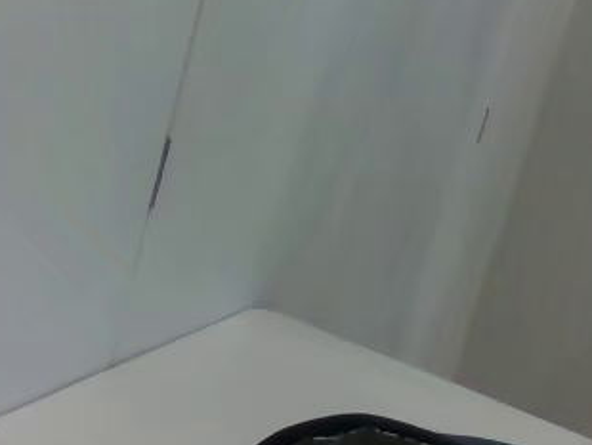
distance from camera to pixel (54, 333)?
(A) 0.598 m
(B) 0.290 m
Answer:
A
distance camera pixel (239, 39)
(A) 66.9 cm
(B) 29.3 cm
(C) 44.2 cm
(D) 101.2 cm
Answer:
A
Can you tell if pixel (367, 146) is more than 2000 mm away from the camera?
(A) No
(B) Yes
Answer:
A
